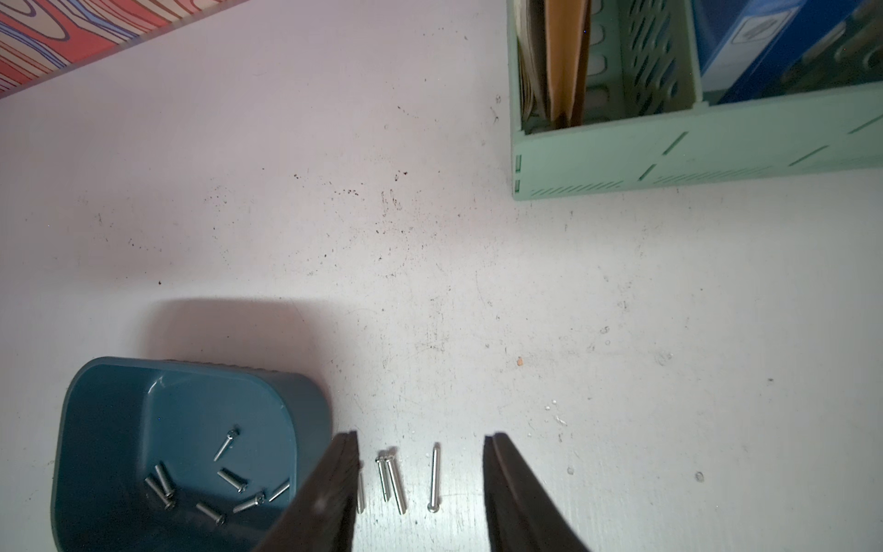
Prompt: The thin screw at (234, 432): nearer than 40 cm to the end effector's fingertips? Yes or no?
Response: yes

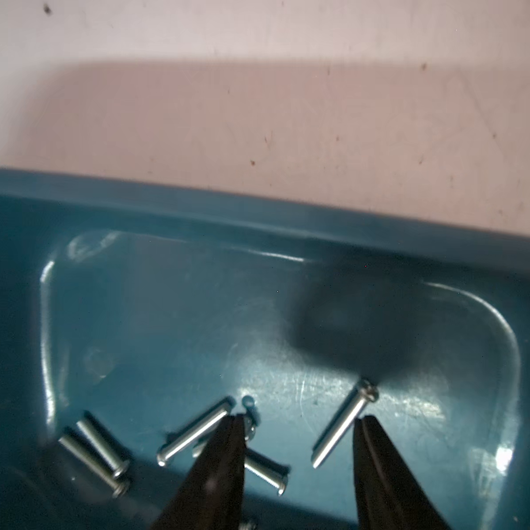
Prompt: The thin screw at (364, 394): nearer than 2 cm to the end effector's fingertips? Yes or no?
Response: no

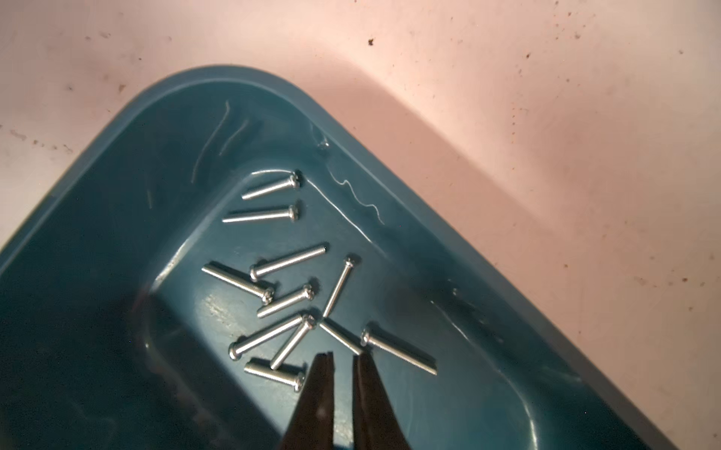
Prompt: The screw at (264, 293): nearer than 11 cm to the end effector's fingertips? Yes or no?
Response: yes

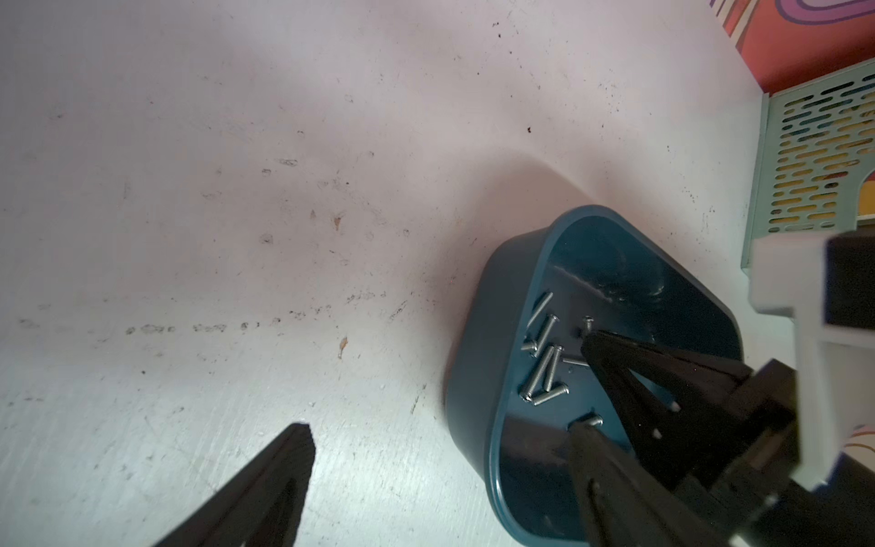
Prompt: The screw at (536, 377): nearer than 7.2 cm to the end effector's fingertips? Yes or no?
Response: no

